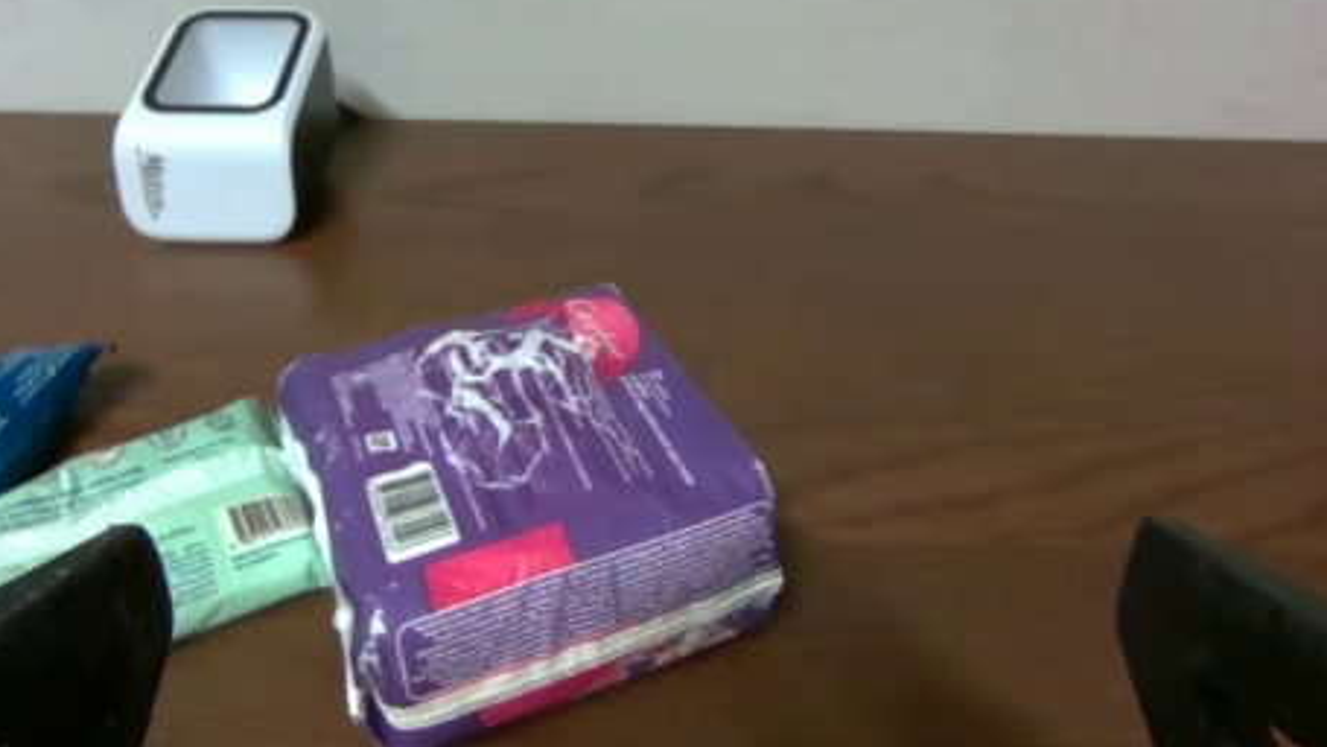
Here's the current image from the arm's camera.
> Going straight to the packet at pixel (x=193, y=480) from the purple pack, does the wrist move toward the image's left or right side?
Left.
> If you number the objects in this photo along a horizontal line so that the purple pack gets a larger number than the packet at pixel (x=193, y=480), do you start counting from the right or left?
Left.
